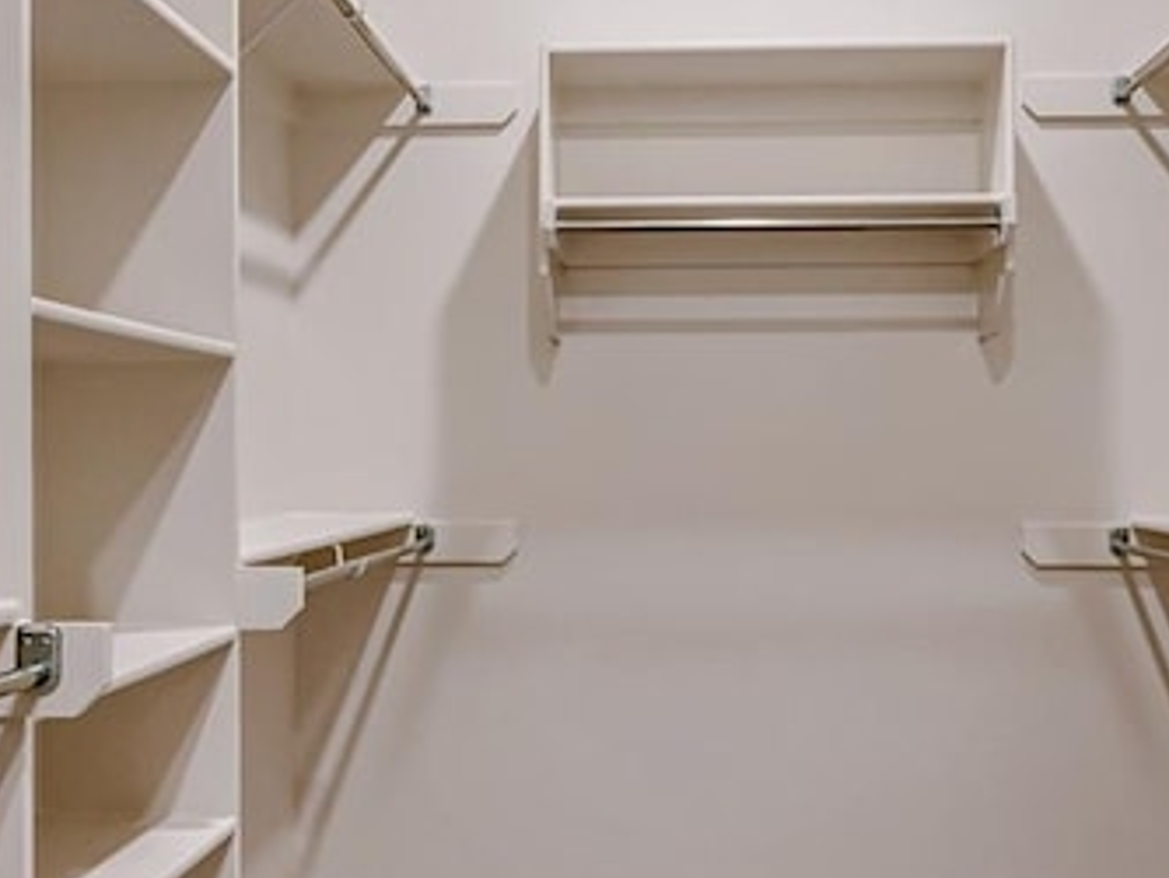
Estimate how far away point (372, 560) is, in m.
2.827
